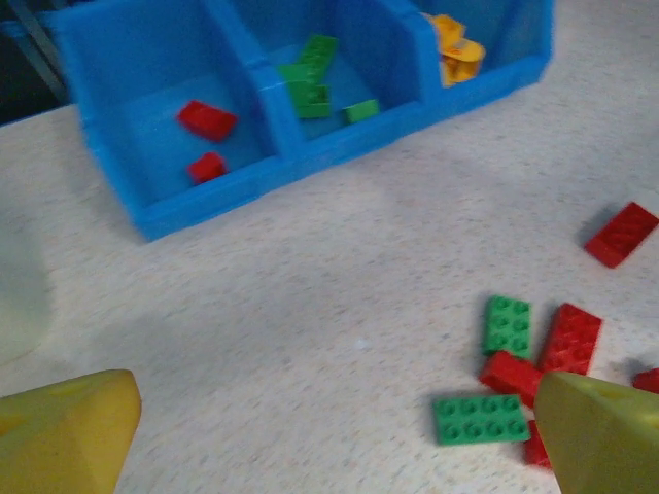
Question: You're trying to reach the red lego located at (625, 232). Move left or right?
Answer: The red lego located at (625, 232)? right.

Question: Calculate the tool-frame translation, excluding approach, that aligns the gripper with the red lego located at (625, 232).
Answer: The sideways and vertical offset from the gripper's axis to the red lego located at (625, 232) is 26.4 centimeters right and 8.0 centimeters down.

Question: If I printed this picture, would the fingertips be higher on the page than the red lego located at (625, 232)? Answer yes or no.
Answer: No.

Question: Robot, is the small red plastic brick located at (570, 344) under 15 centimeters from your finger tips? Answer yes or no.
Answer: no

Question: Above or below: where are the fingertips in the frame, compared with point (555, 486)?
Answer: In the frame, the fingertips are above point (555, 486).

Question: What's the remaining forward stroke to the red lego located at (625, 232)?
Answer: The red lego located at (625, 232) is 26.6 centimeters ahead.

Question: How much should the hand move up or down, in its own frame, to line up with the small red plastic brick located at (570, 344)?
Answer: In the gripper's own frame, the vertical correction needed to align with the small red plastic brick located at (570, 344) is 14.0 centimeters down.

